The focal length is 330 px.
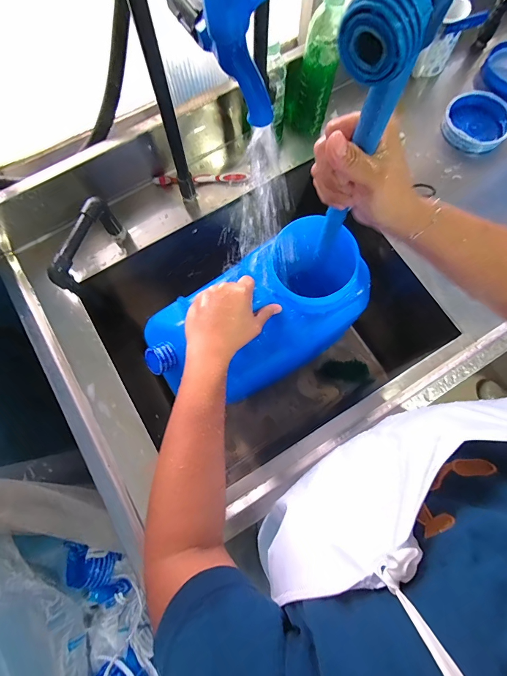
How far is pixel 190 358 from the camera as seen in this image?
38.4 centimetres

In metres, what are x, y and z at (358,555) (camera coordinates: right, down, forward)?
(0.069, 0.144, 0.222)

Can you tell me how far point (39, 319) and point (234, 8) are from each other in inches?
20.68

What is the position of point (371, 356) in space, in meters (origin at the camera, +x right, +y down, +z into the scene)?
(0.315, 0.049, 0.896)

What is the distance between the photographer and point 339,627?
7.65 inches

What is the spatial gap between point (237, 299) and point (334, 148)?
7.73 inches

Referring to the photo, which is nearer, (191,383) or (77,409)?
(191,383)

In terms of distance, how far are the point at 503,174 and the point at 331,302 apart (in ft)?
1.70

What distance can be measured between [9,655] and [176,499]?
343 millimetres

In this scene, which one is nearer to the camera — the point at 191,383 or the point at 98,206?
the point at 191,383

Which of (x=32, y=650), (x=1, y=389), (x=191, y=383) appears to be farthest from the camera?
(x=1, y=389)

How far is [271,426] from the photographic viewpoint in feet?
2.87

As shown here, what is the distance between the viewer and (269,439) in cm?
87.1

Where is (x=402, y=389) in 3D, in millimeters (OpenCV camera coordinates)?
(249, 86, 559)

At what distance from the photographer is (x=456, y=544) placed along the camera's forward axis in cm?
18.9

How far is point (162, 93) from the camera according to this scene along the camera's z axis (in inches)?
16.90

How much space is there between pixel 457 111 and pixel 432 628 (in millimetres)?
824

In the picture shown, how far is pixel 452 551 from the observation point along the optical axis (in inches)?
7.38

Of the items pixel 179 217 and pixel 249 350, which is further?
pixel 179 217

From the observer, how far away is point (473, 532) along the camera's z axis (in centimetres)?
18.9

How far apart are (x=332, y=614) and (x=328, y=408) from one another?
2.322ft

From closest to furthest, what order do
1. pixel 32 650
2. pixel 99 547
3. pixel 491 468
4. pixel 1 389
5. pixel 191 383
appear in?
pixel 491 468 → pixel 191 383 → pixel 32 650 → pixel 99 547 → pixel 1 389

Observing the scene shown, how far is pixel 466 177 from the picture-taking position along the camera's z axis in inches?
25.46
